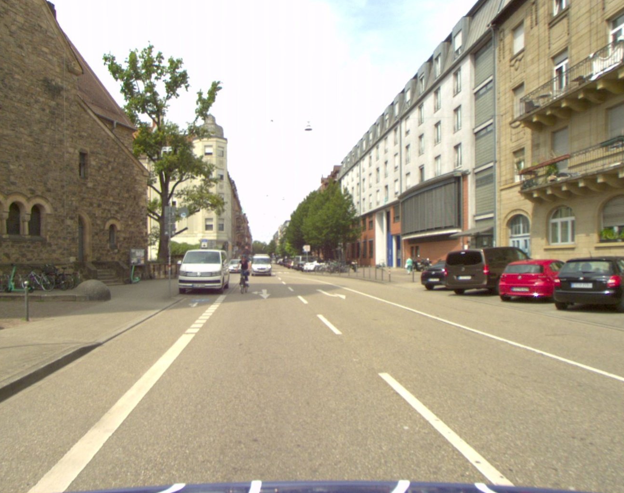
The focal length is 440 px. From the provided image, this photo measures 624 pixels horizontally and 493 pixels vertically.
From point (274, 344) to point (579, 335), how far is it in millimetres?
6824

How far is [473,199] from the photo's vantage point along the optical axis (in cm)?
3194

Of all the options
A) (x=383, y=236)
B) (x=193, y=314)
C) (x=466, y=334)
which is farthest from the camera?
(x=383, y=236)

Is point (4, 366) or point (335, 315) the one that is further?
point (335, 315)

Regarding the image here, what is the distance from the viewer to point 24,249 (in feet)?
56.7

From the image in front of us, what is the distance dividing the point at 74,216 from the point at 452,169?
88.8ft

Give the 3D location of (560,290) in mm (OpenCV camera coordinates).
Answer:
(6811, 1270, 13247)

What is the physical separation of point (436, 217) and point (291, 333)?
28.3m

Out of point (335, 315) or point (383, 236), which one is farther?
point (383, 236)

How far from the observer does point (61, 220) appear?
19213 mm

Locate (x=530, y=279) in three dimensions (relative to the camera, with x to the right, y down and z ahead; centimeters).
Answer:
(688, 109, 1512)

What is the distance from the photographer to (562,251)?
22.2m

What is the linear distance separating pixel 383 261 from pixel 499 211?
29.0 metres

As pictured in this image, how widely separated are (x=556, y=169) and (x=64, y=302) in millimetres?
22568

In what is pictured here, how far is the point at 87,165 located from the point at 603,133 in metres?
24.0

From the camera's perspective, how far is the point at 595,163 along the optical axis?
2028 cm

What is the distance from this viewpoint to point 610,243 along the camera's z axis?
765 inches

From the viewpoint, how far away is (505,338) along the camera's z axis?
9.62 metres

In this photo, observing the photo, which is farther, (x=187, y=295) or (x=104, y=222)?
(x=104, y=222)

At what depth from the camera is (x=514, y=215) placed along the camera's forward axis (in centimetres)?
2700

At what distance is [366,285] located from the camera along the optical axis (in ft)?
88.7

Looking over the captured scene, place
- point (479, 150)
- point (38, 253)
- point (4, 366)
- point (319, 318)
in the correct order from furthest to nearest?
1. point (479, 150)
2. point (38, 253)
3. point (319, 318)
4. point (4, 366)

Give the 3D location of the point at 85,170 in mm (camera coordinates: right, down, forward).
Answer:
(-12366, -4088, 22289)
